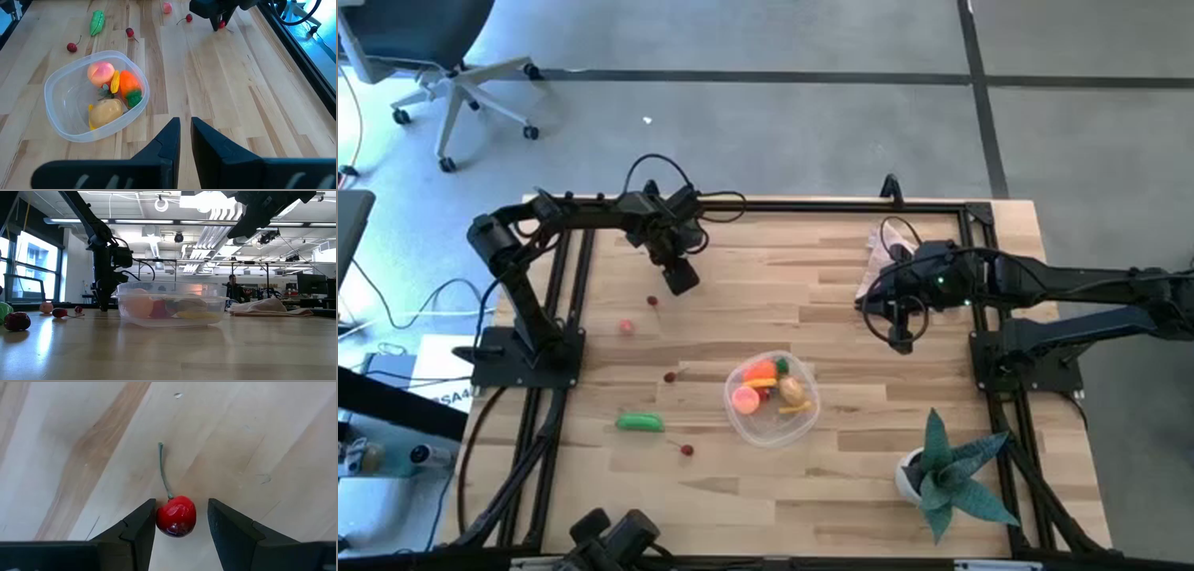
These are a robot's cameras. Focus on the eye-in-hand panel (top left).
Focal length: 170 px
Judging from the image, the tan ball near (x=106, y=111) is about 2.3 inches long.
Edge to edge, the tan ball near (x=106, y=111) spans 1.6 inches.
